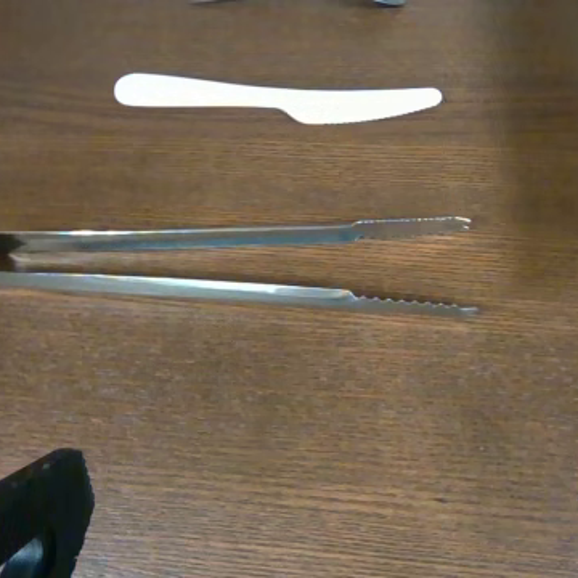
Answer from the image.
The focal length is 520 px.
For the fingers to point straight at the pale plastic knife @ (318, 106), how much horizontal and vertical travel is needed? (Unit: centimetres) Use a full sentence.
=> For the TCP to aim directly at the pale plastic knife @ (318, 106), the required in-plane correction is 1.1 cm to the left and 3.9 cm up.
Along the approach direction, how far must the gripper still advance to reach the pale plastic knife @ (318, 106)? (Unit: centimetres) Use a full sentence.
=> The forward offset of the pale plastic knife @ (318, 106) from the gripper's fingertips along the gripper's axis is 21.0 cm.
